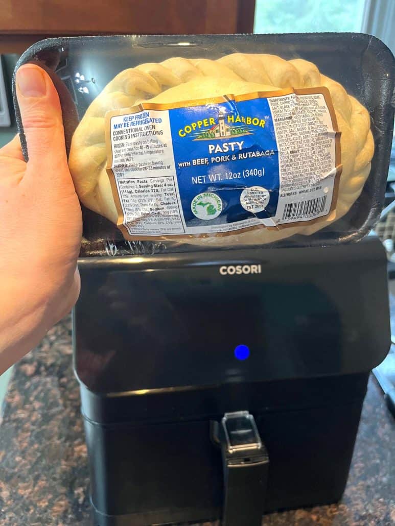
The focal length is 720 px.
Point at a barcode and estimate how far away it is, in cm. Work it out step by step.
Pixel: (304, 208)
Edge pixels: (282, 214), (326, 202)
Span in the image = sqrt((326 - 282)**2 + (214 - 202)**2) = 46 px
Actual span ~ 2.6 cm
Depth = focal length * actual span / span in the image = 720 * 2.6 / 46 = 40.7 cm
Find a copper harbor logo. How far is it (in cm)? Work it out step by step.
Pixel: (222, 126)
Edge pixels: (178, 132), (264, 121)
Span in the image = sqrt((264 - 178)**2 + (132 - 121)**2) = 87 px
Actual span ~ 4.7 cm
Depth = focal length * actual span / span in the image = 720 * 4.7 / 87 = 38.9 cm
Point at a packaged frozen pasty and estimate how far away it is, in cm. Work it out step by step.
Pixel: (221, 147)
Edge pixels: (69, 156), (372, 145)
Span in the image = sqrt((372 - 69)**2 + (156 - 145)**2) = 303 px
Actual span ~ 17.0 cm
Depth = focal length * actual span / span in the image = 720 * 17.0 / 303 = 40.4 cm
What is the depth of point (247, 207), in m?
0.41
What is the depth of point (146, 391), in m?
0.47
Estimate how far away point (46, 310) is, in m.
0.42
